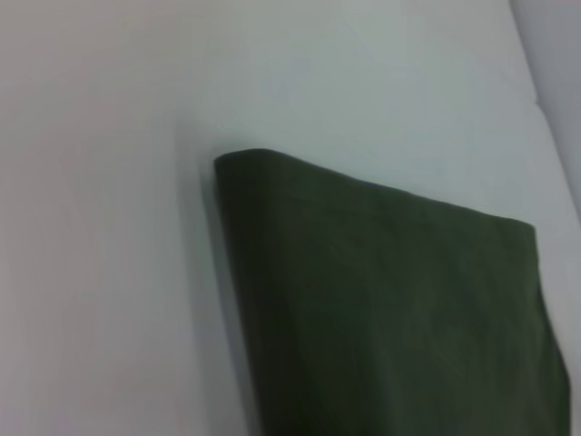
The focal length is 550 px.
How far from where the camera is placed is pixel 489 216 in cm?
41.1

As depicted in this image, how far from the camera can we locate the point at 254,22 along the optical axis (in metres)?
0.268

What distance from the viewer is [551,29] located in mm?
734

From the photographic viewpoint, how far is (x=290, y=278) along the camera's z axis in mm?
216

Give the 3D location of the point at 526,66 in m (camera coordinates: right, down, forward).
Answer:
(0.317, -0.203, 0.731)

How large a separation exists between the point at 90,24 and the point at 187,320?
10.6 centimetres

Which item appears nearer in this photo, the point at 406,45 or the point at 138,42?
the point at 138,42

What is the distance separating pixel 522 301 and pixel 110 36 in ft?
1.135

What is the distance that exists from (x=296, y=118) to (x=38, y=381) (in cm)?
17.2

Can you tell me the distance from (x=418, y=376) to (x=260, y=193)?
12.5 cm

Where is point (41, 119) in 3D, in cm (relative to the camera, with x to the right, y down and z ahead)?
(-7.1, -3.0, 16.4)

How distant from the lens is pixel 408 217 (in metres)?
0.312

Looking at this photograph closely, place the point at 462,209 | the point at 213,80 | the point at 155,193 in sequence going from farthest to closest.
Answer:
the point at 462,209, the point at 213,80, the point at 155,193

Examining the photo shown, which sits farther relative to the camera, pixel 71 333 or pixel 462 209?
pixel 462 209

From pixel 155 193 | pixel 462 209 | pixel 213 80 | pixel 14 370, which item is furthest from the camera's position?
pixel 462 209

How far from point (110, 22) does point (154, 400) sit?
0.425ft

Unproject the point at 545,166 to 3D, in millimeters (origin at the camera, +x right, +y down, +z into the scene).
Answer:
(298, -63, 638)

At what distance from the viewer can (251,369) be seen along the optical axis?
198 mm

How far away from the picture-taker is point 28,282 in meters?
0.146

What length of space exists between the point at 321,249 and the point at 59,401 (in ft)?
0.403

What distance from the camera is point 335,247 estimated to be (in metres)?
0.244

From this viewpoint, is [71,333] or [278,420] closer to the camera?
[71,333]

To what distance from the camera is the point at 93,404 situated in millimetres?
150
